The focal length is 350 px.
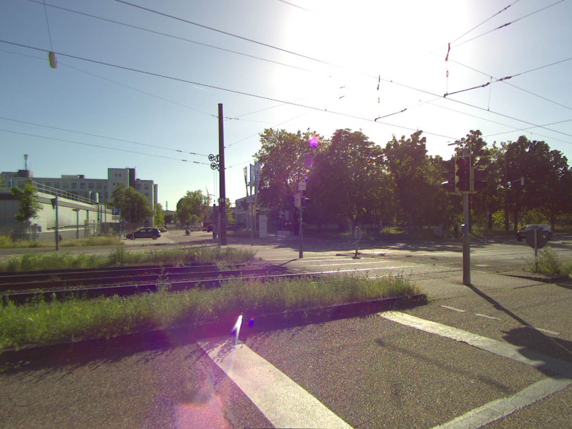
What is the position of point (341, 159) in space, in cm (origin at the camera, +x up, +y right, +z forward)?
(609, 639, 4058)

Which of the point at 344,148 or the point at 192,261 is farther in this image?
the point at 344,148

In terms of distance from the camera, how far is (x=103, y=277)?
29.3ft

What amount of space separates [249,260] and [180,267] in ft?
9.23

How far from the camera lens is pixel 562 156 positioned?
5899 cm

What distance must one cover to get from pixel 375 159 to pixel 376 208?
527 cm

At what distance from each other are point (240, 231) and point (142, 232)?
1246 centimetres

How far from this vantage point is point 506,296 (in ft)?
23.5

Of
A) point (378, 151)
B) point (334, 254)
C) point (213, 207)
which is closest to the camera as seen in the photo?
point (334, 254)

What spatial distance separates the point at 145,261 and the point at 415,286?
28.1 feet

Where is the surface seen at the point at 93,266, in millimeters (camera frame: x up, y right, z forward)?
(-1510, -5853, 10730)

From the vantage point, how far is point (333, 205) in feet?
143

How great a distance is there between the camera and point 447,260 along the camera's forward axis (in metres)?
13.8

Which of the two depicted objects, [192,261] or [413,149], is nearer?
[192,261]

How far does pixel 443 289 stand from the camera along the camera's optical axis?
7.80m

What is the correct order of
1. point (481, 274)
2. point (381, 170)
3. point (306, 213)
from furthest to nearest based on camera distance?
1. point (306, 213)
2. point (381, 170)
3. point (481, 274)

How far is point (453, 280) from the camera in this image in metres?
9.14

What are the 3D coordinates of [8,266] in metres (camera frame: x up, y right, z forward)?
(-1.41, -7.80, 9.91)

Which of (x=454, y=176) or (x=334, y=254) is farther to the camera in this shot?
(x=334, y=254)

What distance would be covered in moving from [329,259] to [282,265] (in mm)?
2794

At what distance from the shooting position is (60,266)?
1042cm

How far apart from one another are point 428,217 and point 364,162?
51.3ft

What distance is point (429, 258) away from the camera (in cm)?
1464
